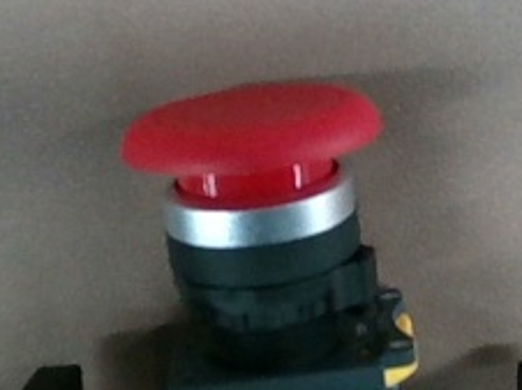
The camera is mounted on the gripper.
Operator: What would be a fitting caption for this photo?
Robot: A red mushroom-head push button with a silver ring stands on a dark base.
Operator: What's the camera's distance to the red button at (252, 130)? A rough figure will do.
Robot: approx. 13 cm
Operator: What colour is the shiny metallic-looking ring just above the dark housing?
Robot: The ring is silver.
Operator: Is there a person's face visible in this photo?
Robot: No, there is no face visible in the photo.
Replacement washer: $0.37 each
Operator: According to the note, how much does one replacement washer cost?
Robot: One replacement washer costs $0.37.
